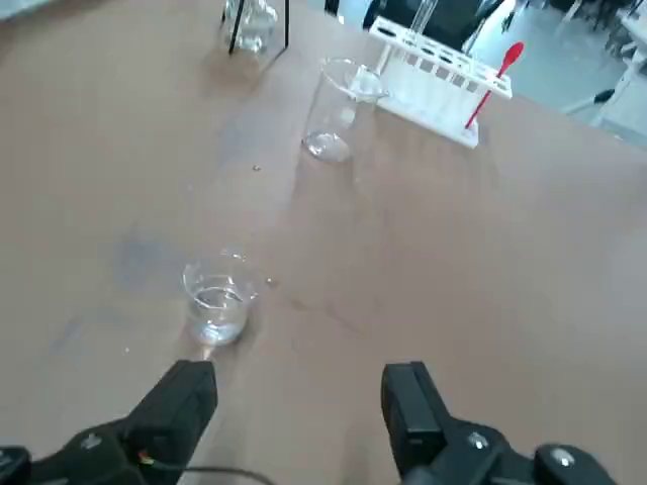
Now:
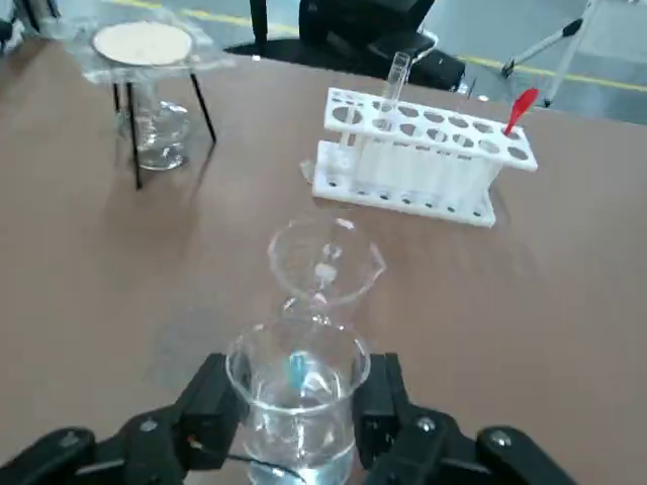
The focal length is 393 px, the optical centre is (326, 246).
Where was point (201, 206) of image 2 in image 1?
[270, 75]
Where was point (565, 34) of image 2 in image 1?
[597, 100]
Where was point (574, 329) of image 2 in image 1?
[516, 214]
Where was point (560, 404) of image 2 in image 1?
[490, 241]
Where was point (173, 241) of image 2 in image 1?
[247, 85]
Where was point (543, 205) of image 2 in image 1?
[519, 152]
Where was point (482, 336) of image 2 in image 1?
[446, 194]
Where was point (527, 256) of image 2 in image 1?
[495, 170]
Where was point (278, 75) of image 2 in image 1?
[340, 27]
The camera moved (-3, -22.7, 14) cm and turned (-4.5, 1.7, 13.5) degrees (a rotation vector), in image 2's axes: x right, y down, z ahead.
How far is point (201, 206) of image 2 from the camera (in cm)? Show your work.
In image 1: (270, 75)
Lens distortion: small
Corrected for the turn = (270, 75) rotated by (4.5, -1.7, -13.5) degrees = (212, 56)
Shift in y = 56 - 206 = -150 px
Pixels from centre = 56 - 246 = -190 px
Depth = (focal length · move down - pixels from centre · move ahead) / shift = (393 · (-22.7) - (-190) · 14) / (-150) = (-8921.1 - (-2660)) / (-150) = -6261.1 / (-150) = 41.7 cm
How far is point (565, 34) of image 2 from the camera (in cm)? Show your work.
In image 1: (597, 100)
Lens distortion: small
Corrected for the turn = (597, 100) rotated by (4.5, -1.7, -13.5) degrees = (545, 7)
Shift in y = 7 - 34 = -27 px
Pixels from centre = 7 - 246 = -239 px
Depth = (focal length · move down - pixels from centre · move ahead) / shift = (393 · (-22.7) - (-239) · 14) / (-27) = (-8921.1 - (-3346)) / (-27) = -5575.1 / (-27) = 206.5 cm
